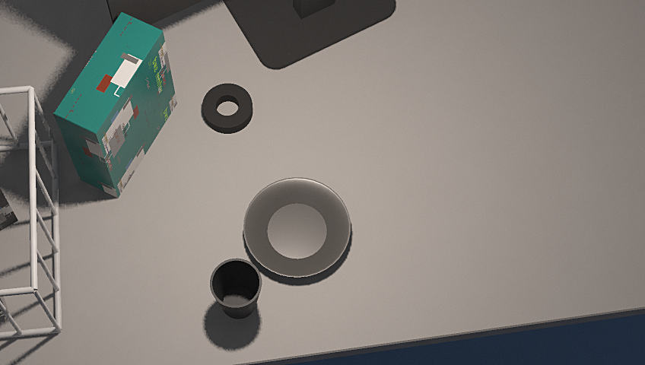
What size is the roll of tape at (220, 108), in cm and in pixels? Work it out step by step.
Real size ≈ 6.8 cm
Opposite edges: (202, 108), (252, 108)
Apparent size = 252 - 202 = 50 px
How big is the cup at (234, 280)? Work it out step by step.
Real size ≈ 7.2 cm
Opposite edges: (222, 262), (253, 309)
Apparent size = sqrt((253 - 222)^2 + (309 - 262)^2) = 56 px
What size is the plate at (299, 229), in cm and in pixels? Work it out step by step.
Real size ≈ 14.1 cm
Opposite edges: (260, 190), (333, 263)
Apparent size = sqrt((333 - 260)^2 + (263 - 190)^2) = 103 px
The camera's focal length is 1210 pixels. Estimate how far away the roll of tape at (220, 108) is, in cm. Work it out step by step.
Depth = focal length * real size / apparent size = 1210 * 6.8 / 50 = 164.6 cm
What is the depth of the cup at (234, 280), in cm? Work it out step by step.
Depth = focal length * real size / apparent size = 1210 * 7.2 / 56 = 155.6 cm
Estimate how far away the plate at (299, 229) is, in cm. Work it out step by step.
Depth = focal length * real size / apparent size = 1210 * 14.1 / 103 = 165.6 cm
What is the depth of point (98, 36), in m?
1.74
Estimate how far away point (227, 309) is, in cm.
151.6
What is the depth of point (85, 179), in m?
1.63
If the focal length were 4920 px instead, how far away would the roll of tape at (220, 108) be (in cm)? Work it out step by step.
Depth = focal length * real size / apparent size = 4920 * 6.8 / 50 = 669.1 cm
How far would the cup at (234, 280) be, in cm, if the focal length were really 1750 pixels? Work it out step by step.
Depth = focal length * real size / apparent size = 1750 * 7.2 / 56 = 225.0 cm
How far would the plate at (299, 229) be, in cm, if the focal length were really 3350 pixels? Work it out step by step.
Depth = focal length * real size / apparent size = 3350 * 14.1 / 103 = 458.6 cm
